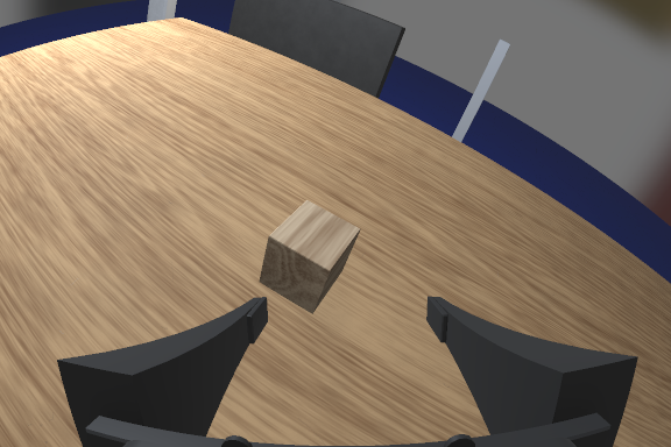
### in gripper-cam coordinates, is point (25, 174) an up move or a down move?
up

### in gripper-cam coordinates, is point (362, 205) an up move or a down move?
up

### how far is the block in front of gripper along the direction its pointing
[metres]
0.105 m

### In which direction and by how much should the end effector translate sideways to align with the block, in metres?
left 0.028 m

